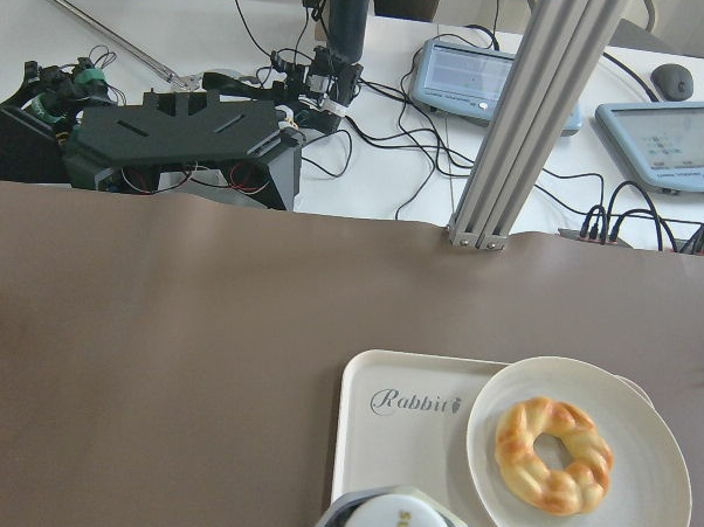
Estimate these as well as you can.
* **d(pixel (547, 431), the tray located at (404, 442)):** 13.1 centimetres.
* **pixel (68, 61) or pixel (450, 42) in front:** Pixel (68, 61).
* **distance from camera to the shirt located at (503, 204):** Not in this picture.
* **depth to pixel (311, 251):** 61.6 centimetres.
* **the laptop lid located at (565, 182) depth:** Can't see any laptop lid.
